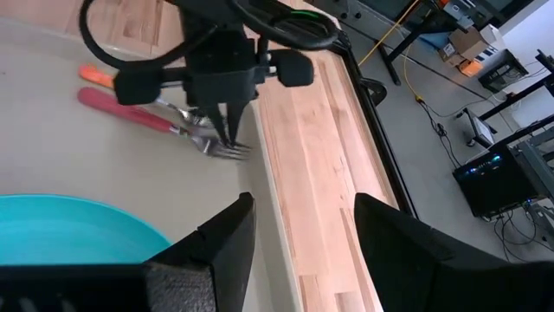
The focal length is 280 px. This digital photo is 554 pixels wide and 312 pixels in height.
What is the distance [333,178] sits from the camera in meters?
0.44

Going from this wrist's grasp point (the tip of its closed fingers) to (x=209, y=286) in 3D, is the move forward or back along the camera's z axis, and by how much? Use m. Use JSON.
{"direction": "back", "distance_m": 0.053}

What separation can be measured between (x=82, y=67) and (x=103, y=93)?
4.3cm

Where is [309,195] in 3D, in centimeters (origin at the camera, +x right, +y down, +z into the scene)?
(3.7, 5.5, 39.2)

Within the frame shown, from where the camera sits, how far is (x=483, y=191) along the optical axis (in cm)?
239.3

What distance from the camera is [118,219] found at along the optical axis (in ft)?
0.76

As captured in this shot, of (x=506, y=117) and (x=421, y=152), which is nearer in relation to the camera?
(x=421, y=152)

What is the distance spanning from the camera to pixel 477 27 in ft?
15.59

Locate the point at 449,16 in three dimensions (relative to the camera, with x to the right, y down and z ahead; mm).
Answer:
(1476, -1238, 2465)

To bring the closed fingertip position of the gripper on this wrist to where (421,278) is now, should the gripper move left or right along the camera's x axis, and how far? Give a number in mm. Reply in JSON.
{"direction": "right", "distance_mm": 21}

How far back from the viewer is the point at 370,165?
0.51 m

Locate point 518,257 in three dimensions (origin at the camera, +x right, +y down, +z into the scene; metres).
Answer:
(2.001, 0.865, 2.361)

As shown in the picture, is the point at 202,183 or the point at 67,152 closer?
the point at 67,152

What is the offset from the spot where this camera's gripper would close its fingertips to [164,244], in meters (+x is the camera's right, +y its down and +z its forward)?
(-0.109, 0.055, 0.121)

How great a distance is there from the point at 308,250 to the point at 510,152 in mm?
2719

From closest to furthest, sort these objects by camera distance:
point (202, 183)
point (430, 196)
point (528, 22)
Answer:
point (202, 183), point (430, 196), point (528, 22)

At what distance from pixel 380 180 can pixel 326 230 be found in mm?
177

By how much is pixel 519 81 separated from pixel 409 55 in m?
2.19

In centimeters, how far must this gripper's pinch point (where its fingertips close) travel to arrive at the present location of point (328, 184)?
32.1

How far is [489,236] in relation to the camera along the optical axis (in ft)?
7.80

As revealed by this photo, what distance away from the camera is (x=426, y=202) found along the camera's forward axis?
84.93 inches

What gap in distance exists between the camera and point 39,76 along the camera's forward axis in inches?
11.19

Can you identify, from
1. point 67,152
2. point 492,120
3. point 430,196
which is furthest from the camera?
point 492,120

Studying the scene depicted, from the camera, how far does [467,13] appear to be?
2.46 metres

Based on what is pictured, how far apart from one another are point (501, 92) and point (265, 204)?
589.7 centimetres

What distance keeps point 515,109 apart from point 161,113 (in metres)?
4.71
